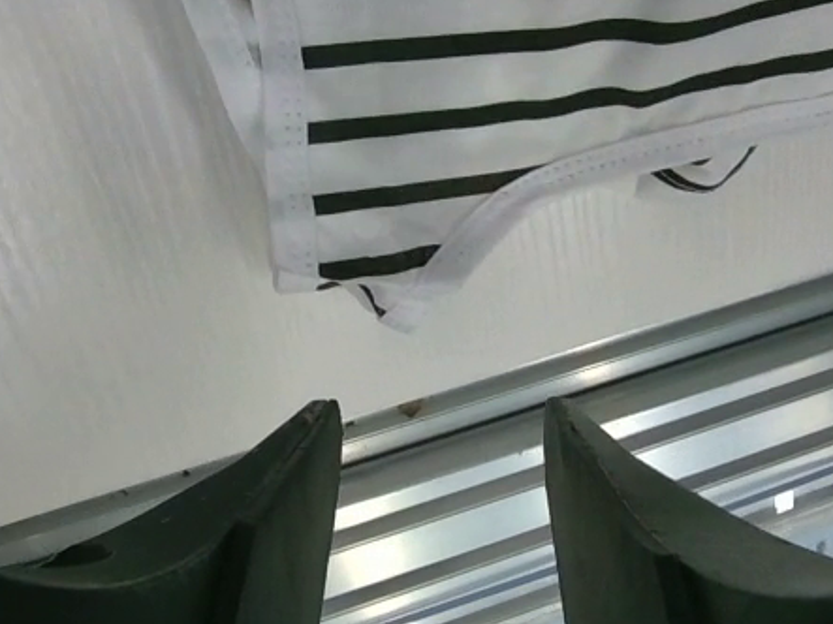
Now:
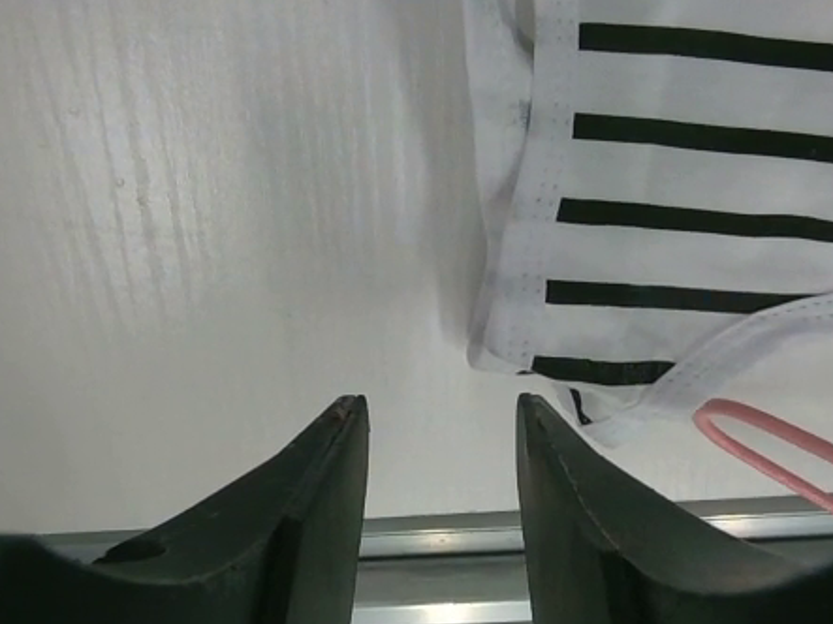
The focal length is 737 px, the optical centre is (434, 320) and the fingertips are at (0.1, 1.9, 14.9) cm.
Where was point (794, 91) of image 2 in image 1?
out of view
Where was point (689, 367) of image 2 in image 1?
[453, 246]
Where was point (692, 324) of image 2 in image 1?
[449, 209]
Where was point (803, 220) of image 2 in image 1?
[516, 104]
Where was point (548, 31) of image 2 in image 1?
out of view
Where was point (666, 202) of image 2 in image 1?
[399, 110]
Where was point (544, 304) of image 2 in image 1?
[315, 217]
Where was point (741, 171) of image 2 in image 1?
[455, 72]
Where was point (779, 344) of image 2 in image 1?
[524, 211]
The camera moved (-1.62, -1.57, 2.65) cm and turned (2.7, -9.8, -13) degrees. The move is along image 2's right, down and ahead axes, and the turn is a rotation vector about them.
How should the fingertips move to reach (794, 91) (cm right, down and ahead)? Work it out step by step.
In image 1: out of view, so can't triangulate
Estimated depth: about 15.1 cm
Right of the camera: about 7.5 cm
Down from the camera: about -4.8 cm
From the fingertips = (right, down, depth) - fingertips = (7.5, -4.8, 15.1) - (0.1, 1.9, 14.9) = (7.4, -6.7, 0.2) cm
Would closing now pinch that exact spot? no
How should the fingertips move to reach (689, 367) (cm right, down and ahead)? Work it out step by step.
In image 1: (453, 246)
Lens distortion: small
Corrected for the turn = (453, 246) rotated by (-2.7, 9.8, 13) degrees = (592, 300)
Shift in x = 592 - 689 = -97 px
Pixels from centre = 592 - 434 = 158 px
Depth = (focal length * move right - pixels from centre * move ahead) / shift = (737 * (-1.62) - 158 * 2.65) / (-97) = (-1193.94 - 418.7) / (-97) = -1612.64 / (-97) = 16.6 cm
Right of the camera = (x - centre x) * depth / focal length = (689 - 434) * 16.6 / 737 = 5.7 cm
Down from the camera = (y - centre y) * depth / focal length = (367 - 320) * 16.6 / 737 = 1.1 cm
From the fingertips = (right, down, depth) - fingertips = (5.7, 1.1, 16.6) - (0.1, 1.9, 14.9) = (5.6, -0.8, 1.7) cm
Would closing now pinch that exact spot? no
